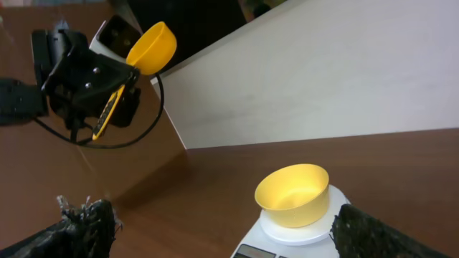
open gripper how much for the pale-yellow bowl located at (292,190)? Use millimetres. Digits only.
115
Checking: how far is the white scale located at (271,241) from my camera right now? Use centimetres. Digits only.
35.8
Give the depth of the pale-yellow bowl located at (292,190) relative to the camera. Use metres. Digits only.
0.412
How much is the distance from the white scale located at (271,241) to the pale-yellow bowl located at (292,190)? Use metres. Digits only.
0.095
